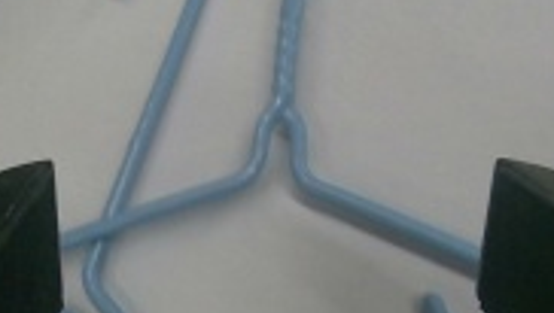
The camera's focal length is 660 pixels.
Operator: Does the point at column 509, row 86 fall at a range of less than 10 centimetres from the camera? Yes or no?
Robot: No.
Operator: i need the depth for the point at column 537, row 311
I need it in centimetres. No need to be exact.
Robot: About 9 centimetres from the camera.
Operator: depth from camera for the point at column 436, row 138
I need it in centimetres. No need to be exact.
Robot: Estimated at 16 centimetres.
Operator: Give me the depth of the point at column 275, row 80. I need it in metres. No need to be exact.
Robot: Close to 0.17 metres.
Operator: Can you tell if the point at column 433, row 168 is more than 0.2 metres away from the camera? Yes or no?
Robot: No.
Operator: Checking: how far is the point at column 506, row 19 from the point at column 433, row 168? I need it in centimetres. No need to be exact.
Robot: Straight line: 4 centimetres.
